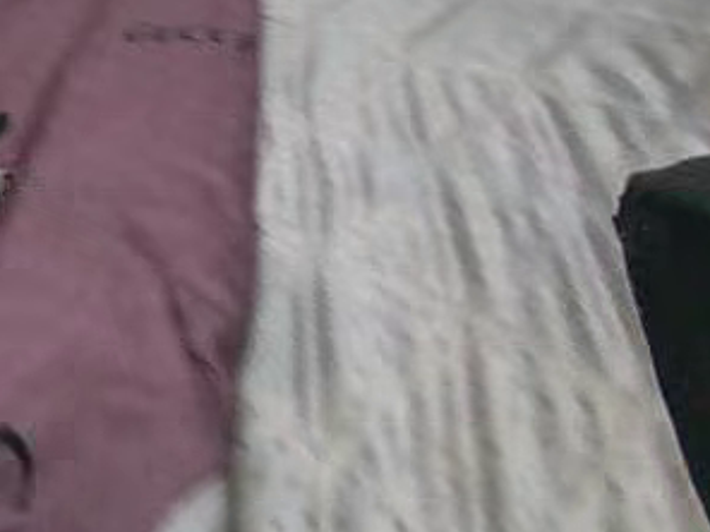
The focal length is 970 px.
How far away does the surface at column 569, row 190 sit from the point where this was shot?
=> 55.9 cm.
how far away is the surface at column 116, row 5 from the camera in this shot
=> 76.2 cm.
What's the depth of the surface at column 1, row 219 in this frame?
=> 57.4 cm.
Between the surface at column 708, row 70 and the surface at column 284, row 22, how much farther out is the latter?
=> 13.5 cm.
